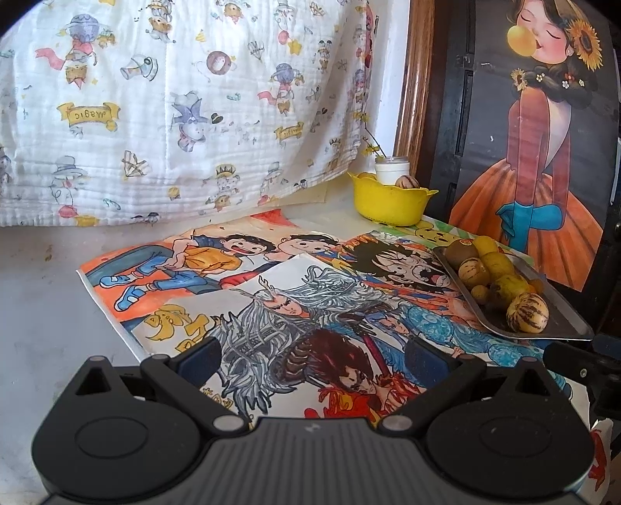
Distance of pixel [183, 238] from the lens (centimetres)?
37.2

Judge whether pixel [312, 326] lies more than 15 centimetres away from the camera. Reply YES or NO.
YES

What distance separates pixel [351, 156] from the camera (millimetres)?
649

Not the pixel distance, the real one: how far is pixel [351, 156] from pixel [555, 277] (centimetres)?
82.5

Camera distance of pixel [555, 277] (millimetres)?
745

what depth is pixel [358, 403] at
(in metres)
0.162

